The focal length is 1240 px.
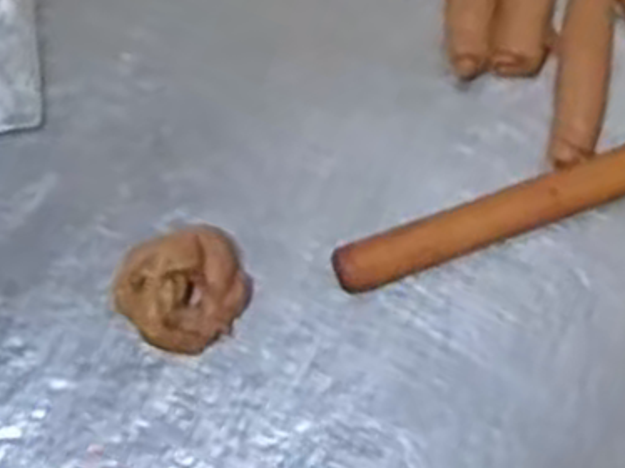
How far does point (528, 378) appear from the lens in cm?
65.6

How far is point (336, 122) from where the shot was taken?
27.86 inches

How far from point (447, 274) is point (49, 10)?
0.285 metres

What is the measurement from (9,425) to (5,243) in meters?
0.099

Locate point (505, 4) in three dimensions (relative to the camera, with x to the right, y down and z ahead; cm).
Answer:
(11.2, -13.3, 70.7)

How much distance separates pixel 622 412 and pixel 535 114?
17.5 centimetres

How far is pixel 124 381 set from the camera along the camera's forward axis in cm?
66.6

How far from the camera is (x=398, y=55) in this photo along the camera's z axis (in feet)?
2.365

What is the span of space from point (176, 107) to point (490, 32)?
18.6 cm

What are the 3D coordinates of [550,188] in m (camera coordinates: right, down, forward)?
(0.129, -0.025, 0.666)

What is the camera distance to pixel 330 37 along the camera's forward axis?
2.376 feet

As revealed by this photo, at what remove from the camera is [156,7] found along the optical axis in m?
0.735

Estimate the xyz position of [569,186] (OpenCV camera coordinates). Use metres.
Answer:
(0.139, -0.026, 0.666)

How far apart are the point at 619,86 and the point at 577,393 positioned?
0.588 feet

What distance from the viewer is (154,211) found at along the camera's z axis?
69.0 centimetres

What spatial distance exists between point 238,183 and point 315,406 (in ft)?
0.430

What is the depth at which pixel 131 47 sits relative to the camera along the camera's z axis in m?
0.728

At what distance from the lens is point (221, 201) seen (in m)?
0.689
